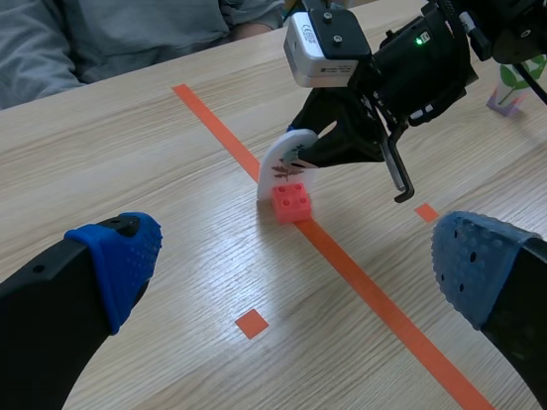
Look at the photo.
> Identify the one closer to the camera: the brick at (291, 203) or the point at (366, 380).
The nearer one is the point at (366, 380).
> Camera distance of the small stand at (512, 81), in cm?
Approximately 49.1 centimeters.
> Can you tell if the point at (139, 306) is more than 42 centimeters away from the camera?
nope
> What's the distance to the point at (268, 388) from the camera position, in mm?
About 290 millimeters from the camera.
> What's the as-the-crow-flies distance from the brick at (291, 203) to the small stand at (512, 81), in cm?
I'd say 34.0 centimeters.
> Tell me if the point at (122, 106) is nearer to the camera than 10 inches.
nope
